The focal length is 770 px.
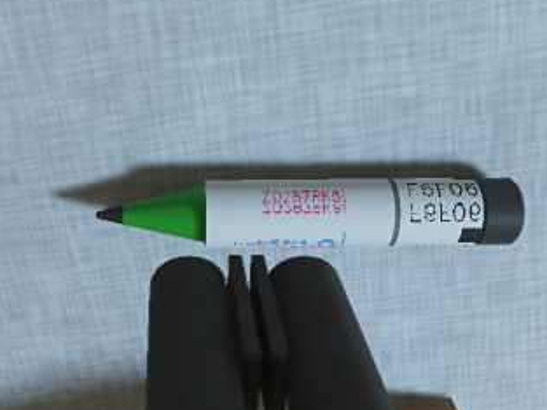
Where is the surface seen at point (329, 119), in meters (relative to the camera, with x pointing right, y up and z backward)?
(0.013, 0.020, -0.183)

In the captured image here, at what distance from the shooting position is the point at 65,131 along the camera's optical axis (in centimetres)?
17.6

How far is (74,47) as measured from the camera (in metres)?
0.168

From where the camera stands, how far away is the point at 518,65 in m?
0.184

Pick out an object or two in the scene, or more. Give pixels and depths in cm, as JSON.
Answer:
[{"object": "marker", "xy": [334, 213], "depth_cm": 17.6}]

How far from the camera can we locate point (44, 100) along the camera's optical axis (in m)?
0.172

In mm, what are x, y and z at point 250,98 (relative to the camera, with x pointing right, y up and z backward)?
(-6, 25, -179)

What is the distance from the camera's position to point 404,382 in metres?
0.218

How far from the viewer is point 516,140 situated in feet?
0.628

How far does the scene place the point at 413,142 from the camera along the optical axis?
18.8 centimetres

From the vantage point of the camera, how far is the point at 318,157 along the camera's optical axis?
0.613 feet
